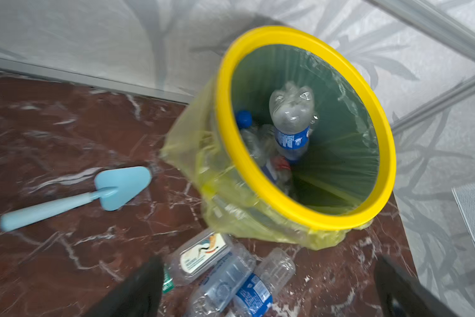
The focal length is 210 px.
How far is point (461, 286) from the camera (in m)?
0.61
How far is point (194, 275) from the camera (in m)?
0.37
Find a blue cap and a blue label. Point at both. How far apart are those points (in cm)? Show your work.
Blue cap: at (243, 115), depth ≈ 42.1 cm
Blue label: at (254, 294), depth ≈ 38.5 cm
Gap across the image ≈ 30.9 cm
Depth gap = 42.1 - 38.5 = 3.6 cm
Total distance = √(gap across the image² + depth gap²) = √(30.9² + 3.6²) = 31.1 cm
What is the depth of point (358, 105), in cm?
36.4
